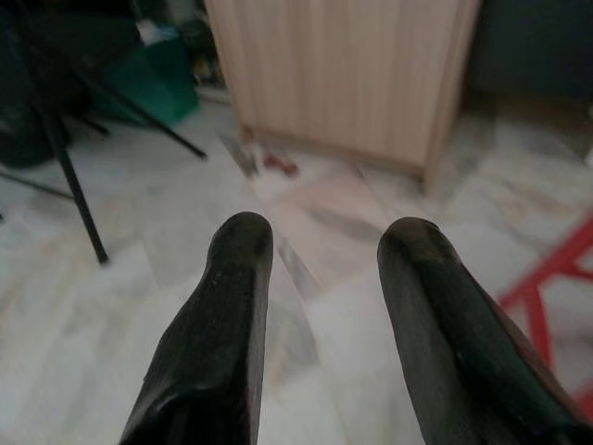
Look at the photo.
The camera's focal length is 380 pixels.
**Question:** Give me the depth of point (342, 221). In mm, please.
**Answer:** roughly 941 millimeters

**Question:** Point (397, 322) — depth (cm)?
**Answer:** roughly 9.3 centimeters

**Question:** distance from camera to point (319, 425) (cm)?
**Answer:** roughly 64.2 centimeters

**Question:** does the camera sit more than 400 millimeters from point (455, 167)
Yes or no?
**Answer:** yes

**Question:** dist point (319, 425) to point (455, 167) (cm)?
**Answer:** roughly 74.9 centimeters

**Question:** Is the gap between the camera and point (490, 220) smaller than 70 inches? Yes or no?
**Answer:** yes

